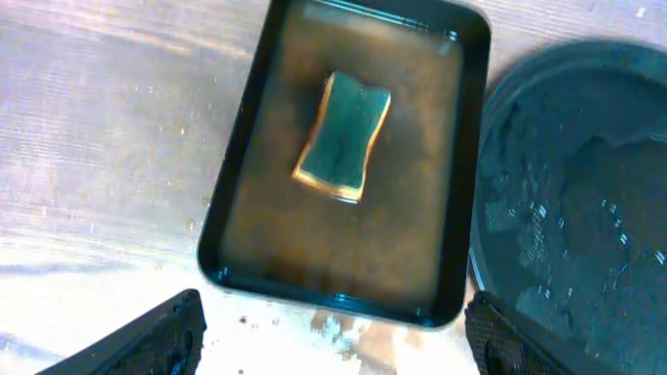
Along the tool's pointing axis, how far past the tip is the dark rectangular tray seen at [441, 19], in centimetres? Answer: 27.7 centimetres
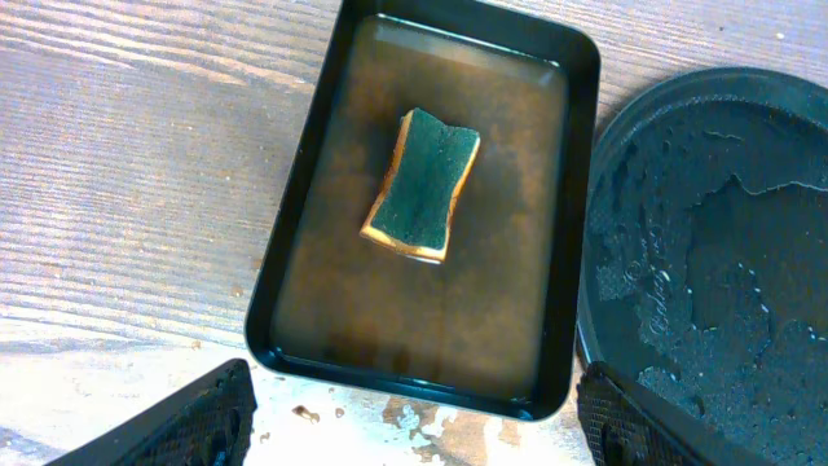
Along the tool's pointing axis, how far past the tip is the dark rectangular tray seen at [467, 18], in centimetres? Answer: 27.9 centimetres
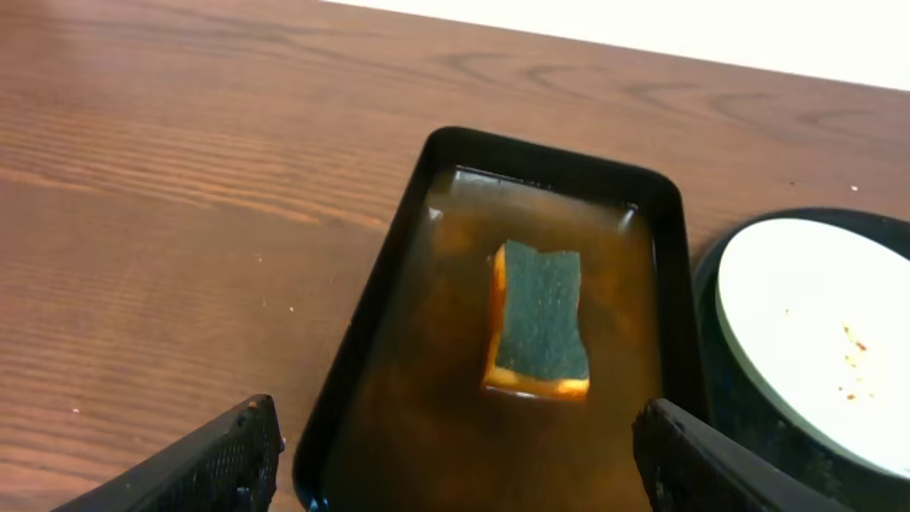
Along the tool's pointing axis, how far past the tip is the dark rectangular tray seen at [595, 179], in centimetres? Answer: 27.3 centimetres
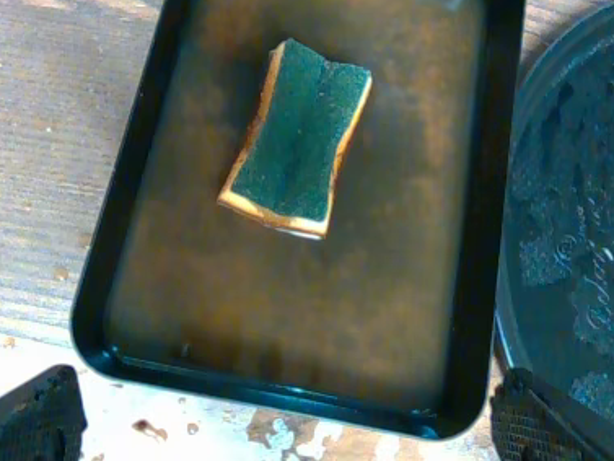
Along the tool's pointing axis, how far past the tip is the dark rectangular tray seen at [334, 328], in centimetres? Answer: 14.7 centimetres
